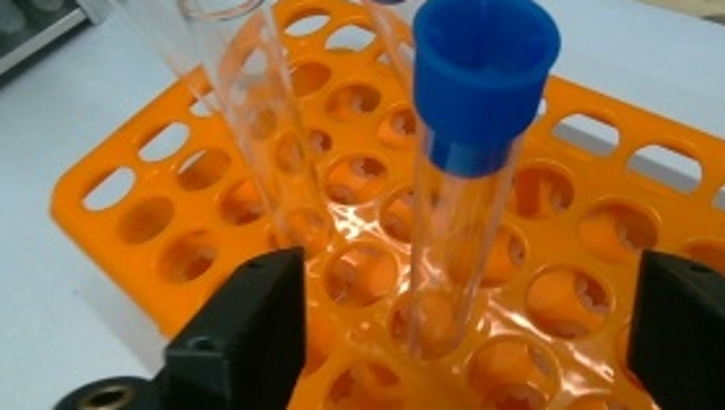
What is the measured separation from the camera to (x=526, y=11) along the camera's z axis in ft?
0.18

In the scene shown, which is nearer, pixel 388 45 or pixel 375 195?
pixel 388 45

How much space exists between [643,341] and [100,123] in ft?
0.89

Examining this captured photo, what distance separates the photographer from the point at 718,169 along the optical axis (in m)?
0.13

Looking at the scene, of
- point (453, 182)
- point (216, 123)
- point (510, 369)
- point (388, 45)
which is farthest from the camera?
point (216, 123)

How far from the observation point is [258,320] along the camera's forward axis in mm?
76

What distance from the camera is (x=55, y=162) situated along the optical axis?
278mm

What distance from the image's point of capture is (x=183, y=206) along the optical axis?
0.17 m

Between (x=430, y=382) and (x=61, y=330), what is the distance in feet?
0.52

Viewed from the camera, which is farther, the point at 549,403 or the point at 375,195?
the point at 375,195

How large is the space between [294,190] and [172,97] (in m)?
0.09

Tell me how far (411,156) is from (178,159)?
74 millimetres

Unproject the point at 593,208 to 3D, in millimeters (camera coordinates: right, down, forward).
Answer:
(57, 1, 135)

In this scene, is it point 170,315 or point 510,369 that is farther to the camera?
point 170,315

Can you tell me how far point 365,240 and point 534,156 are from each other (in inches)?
1.96

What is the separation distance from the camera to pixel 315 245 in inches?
5.79

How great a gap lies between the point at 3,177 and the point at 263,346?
257 mm

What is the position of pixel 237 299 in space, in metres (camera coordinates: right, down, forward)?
(-0.017, 0.013, 0.079)

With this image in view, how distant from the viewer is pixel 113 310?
0.22m

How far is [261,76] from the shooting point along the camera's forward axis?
108mm

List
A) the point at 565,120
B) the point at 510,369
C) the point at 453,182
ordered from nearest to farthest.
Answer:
the point at 453,182 < the point at 510,369 < the point at 565,120

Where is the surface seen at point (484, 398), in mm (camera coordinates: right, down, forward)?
(26, 41, 116)

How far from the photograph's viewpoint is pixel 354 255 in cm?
14.5
